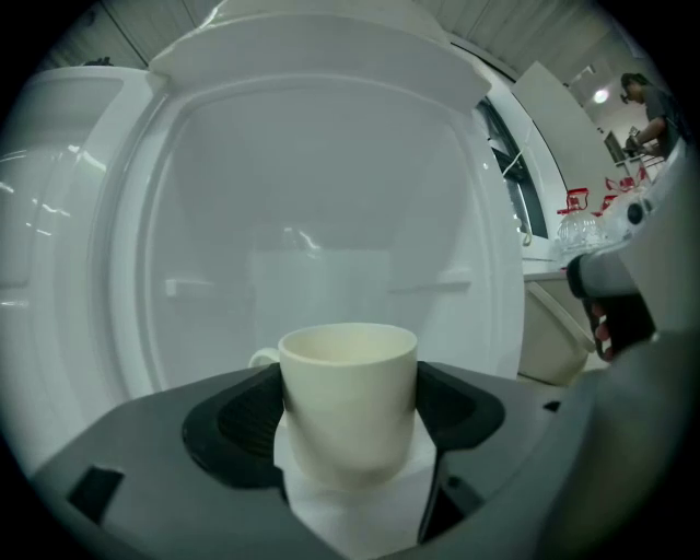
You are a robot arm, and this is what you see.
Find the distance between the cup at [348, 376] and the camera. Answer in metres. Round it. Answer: 0.06
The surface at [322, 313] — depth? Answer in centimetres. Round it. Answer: 23
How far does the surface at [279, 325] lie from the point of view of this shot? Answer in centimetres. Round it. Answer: 22
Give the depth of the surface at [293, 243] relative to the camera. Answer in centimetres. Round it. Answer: 23
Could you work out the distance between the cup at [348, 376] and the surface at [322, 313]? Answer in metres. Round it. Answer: 0.18
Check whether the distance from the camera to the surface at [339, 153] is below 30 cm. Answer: Yes.
